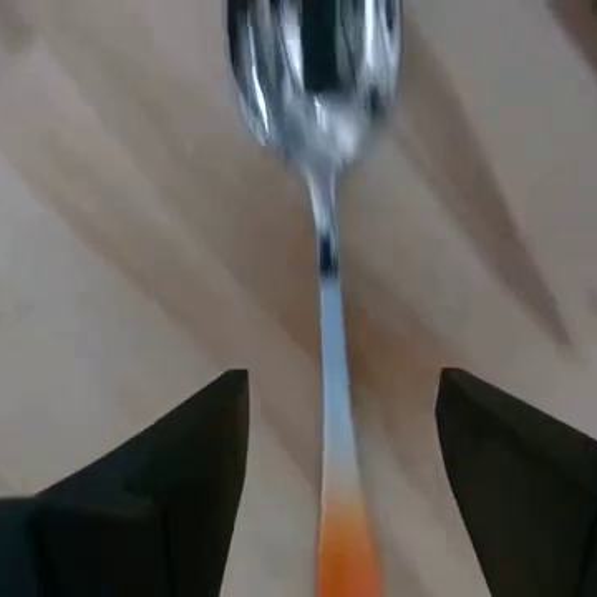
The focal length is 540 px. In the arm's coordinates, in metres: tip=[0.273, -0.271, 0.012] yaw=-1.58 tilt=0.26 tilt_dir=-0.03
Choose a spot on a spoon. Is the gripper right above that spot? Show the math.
Spoon: at (314, 48)
Going straight down, the gripper lands at: (339, 374)
Error right in the image ≈ -0.007 m
Error up in the image ≈ 0.068 m
Image right, in the arm's axes = (cos(yaw), sin(yaw)) = (cos(-1.58), sin(-1.58)) = (-0.009, -1.000)
Image up, in the arm's axes = (-sin(yaw), cos(yaw)) = (1.000, -0.009)
Move = error right · image right + error up · image up = -0.007 · (-0.009, -1.000) + 0.068 · (1.000, -0.009) = (0.068, 0.006) m
Target = tip + move = (0.273, -0.271) + (0.068, 0.006) = (0.341, -0.265) m
Distance to move = √(0.068² + 0.006²) = 0.068 m
Lined up (within 0.02 m)? 0.068 ≥ 0.02, so no
